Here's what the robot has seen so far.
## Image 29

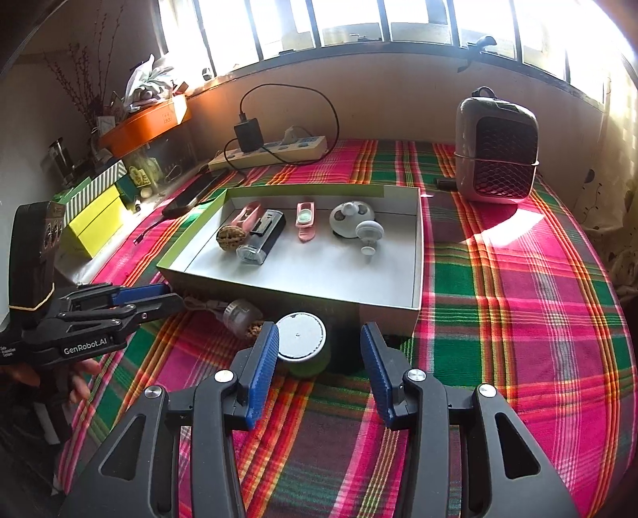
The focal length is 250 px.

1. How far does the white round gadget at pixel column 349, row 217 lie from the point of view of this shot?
23.4 cm
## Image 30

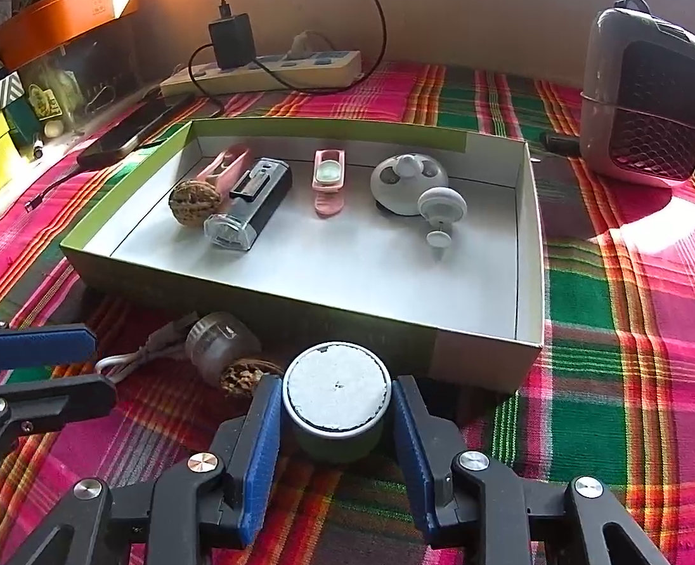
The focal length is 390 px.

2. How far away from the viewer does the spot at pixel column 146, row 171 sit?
23.3 cm
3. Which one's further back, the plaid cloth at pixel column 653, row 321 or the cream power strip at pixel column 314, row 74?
the cream power strip
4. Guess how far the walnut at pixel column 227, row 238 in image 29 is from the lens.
24.3 cm
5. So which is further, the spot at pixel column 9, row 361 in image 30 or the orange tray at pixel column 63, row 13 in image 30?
the orange tray at pixel column 63, row 13 in image 30
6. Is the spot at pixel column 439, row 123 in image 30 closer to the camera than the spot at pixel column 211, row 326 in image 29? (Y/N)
N
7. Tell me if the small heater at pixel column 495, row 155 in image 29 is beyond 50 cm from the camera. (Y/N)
N
